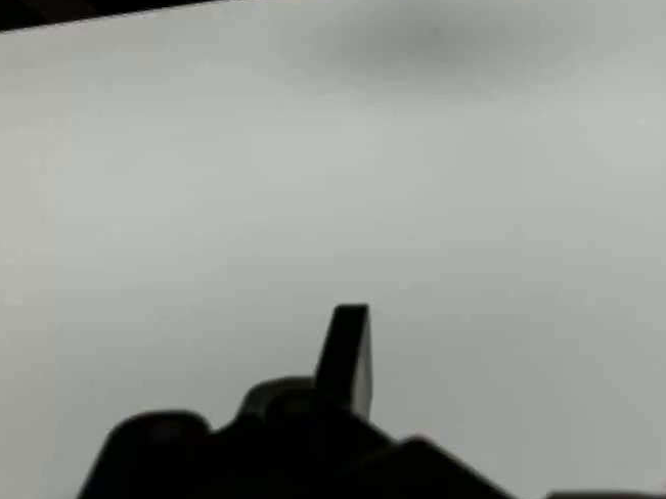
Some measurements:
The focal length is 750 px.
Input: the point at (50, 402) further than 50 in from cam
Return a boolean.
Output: false
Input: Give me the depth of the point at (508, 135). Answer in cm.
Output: 65.5 cm
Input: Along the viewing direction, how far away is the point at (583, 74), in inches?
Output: 25.9 in
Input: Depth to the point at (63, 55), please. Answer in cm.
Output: 60.7 cm
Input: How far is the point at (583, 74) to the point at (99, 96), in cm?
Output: 41.0 cm
